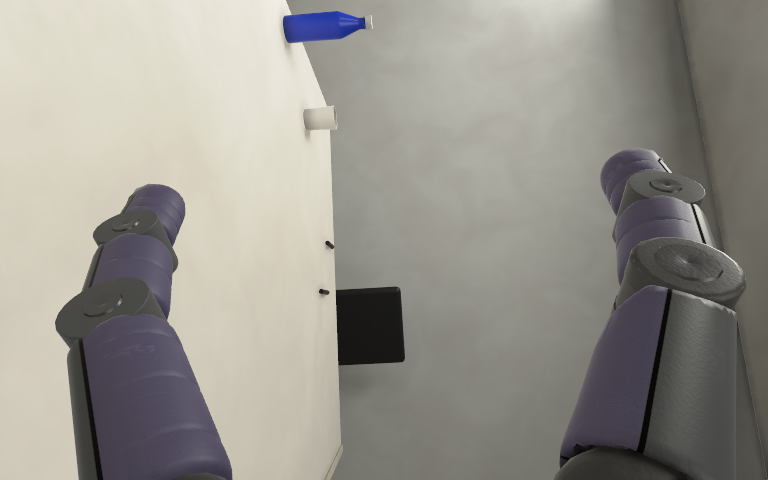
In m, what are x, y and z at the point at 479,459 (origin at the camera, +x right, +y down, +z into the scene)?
(0.567, 1.302, 2.510)

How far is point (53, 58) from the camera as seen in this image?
32.8 cm

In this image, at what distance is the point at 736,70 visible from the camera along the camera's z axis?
2.456 meters

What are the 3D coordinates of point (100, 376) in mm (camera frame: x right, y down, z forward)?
(-48, 23, 71)

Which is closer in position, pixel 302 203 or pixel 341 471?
pixel 302 203

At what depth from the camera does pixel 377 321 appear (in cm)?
231.2

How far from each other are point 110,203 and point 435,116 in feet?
8.799

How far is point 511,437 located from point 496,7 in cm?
285.0

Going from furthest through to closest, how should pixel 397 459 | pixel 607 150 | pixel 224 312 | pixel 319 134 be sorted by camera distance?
pixel 607 150, pixel 397 459, pixel 319 134, pixel 224 312

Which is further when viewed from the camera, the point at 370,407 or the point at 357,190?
the point at 357,190

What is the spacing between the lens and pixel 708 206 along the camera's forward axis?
2681 millimetres

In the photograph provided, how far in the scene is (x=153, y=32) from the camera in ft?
1.543

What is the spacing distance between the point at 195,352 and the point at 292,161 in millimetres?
638

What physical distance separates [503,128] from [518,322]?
1276mm

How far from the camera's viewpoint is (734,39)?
8.059ft

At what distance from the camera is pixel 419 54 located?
2.950m

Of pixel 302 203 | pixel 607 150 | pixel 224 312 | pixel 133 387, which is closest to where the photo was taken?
pixel 133 387

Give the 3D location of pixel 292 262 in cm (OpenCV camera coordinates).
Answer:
(-21.7, 5.3, 100.2)

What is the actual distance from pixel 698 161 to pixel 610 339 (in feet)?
11.026

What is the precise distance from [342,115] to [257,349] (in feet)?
7.913

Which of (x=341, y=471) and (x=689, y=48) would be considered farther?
(x=689, y=48)

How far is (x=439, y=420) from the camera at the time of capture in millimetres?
2557

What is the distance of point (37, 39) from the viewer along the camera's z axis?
315mm
